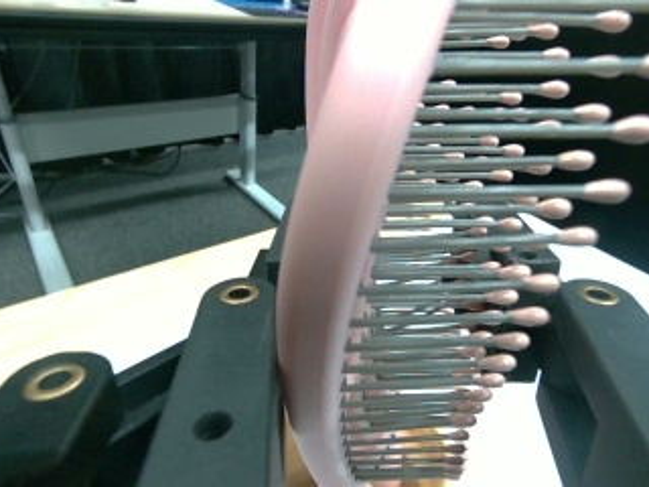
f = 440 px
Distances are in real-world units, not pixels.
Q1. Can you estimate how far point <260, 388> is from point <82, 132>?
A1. 1.65 metres

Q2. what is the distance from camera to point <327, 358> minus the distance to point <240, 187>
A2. -1.85 metres

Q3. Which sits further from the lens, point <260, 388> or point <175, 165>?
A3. point <175, 165>

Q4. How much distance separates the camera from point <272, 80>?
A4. 2.19 metres

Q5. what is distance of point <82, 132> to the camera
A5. 1.48 metres

